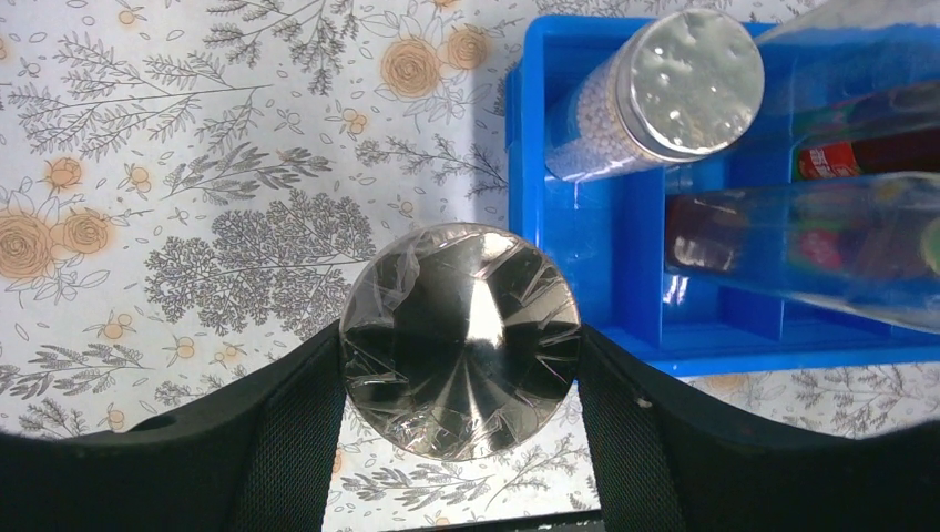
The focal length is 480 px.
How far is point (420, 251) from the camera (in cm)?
12.6
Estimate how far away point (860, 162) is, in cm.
26.9
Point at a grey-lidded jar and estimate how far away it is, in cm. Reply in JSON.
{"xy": [664, 104], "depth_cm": 18.5}
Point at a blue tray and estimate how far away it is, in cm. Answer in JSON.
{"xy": [700, 327], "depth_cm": 34.7}
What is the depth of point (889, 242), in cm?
16.4
